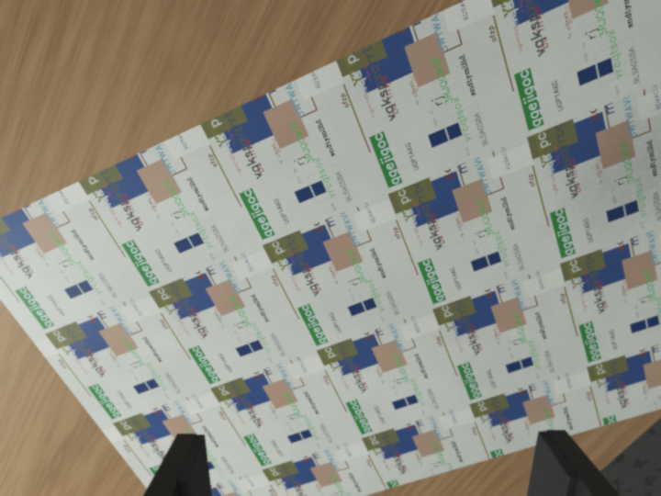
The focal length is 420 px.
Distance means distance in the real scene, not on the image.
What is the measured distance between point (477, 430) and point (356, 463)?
66 millimetres

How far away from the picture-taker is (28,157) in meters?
0.17

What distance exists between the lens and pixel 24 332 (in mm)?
199

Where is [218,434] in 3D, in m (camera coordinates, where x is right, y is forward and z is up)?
(-0.059, 0.218, -0.098)

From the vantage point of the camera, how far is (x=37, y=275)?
0.19 metres

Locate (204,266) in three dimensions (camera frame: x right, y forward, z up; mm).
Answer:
(-56, 185, -8)

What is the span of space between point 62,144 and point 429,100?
147mm

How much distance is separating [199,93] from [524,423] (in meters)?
0.22

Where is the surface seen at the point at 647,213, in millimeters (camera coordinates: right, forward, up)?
(132, 173, 14)

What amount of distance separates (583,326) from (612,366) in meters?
0.03

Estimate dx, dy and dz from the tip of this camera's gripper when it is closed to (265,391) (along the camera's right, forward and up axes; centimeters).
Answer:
(-4.4, 9.2, -1.1)

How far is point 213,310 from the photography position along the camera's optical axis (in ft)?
0.63

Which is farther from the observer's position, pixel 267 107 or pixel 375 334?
pixel 375 334

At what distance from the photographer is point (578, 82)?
15.6 centimetres

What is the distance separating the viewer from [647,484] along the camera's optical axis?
0.23 m

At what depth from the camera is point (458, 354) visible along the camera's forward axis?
199 millimetres

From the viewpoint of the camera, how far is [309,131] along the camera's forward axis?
0.539ft

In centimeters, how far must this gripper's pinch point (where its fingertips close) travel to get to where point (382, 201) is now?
9.9

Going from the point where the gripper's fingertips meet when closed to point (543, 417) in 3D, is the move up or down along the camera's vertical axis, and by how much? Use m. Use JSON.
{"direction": "down", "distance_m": 0.025}

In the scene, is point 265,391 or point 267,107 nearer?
point 267,107

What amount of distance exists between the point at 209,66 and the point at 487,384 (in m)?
0.19

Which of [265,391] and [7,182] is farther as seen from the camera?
[265,391]

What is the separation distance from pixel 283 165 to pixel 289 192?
1.1 centimetres

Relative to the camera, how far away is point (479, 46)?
6.02 inches
